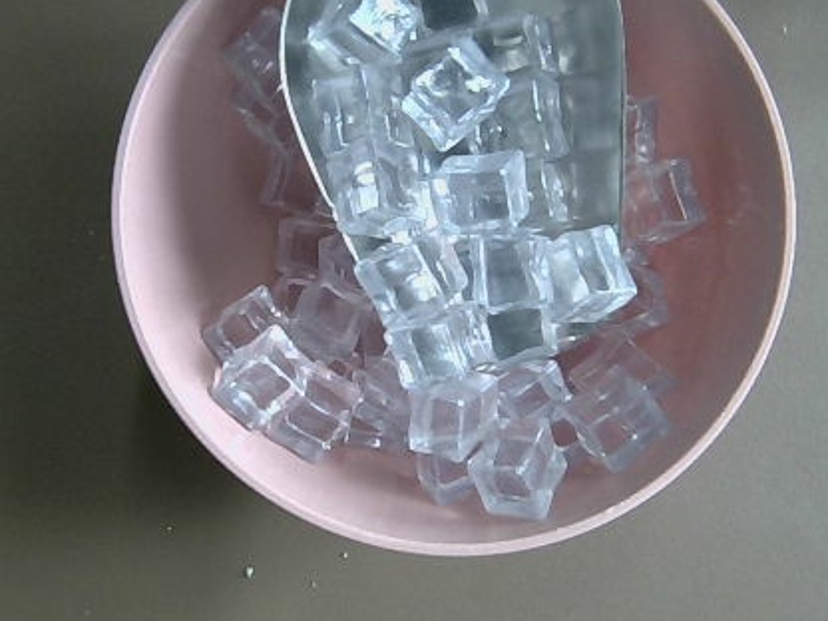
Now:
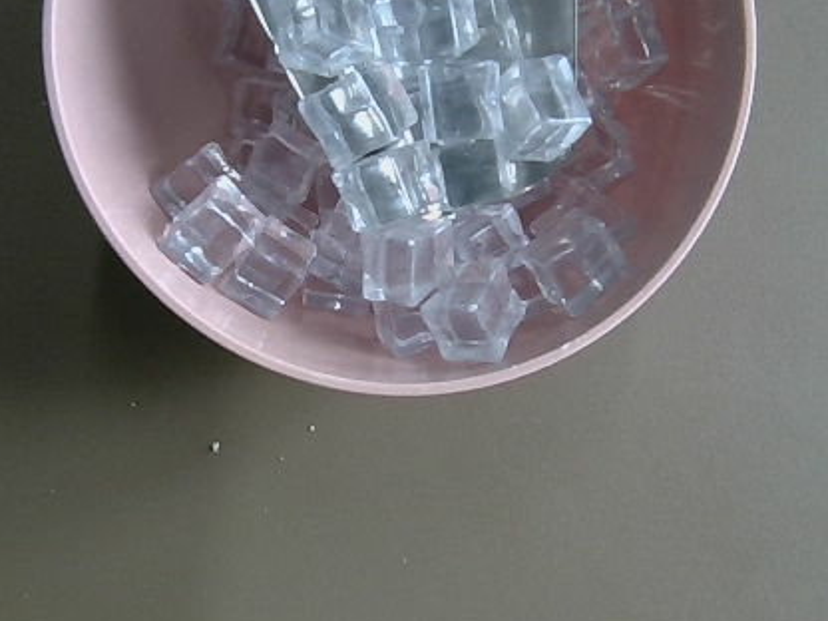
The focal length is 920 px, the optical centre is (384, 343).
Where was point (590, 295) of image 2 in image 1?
[631, 451]
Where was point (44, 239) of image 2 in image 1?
[87, 363]
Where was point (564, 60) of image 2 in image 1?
[610, 231]
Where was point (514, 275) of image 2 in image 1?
[555, 427]
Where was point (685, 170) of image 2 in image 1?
[723, 332]
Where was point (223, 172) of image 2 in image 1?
[274, 319]
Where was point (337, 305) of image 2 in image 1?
[376, 443]
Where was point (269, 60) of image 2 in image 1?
[317, 205]
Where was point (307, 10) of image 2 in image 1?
[364, 177]
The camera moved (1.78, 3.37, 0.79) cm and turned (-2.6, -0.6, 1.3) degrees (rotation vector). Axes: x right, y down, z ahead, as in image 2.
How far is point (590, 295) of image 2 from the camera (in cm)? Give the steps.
In image 1: (631, 451)
Lens distortion: small
Corrected for the turn = (631, 451) rotated by (2.6, 0.6, -1.3) degrees = (642, 403)
Disparity in y = 403 − 295 = 108 px
Pixels from centre = 403 − 343 = 60 px
Depth = (focal length × move down − pixels from centre × move ahead) / disparity = (920 × 3.37 − 60 × 0.79) / 108 = (3100.4 − 47.4) / 108 = 3053 / 108 = 28.3 cm
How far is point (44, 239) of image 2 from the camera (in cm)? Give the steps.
In image 1: (87, 363)
Lens distortion: small
Corrected for the turn = (87, 363) rotated by (2.6, 0.6, -1.3) degrees = (98, 328)
Disparity in y = 328 − 239 = 89 px
Pixels from centre = 328 − 343 = -15 px
Depth = (focal length × move down − pixels from centre × move ahead) / disparity = (920 × 3.37 − (-15) × 0.79) / 89 = (3100.4 − (-11.85)) / 89 = 3112.25 / 89 = 35.0 cm
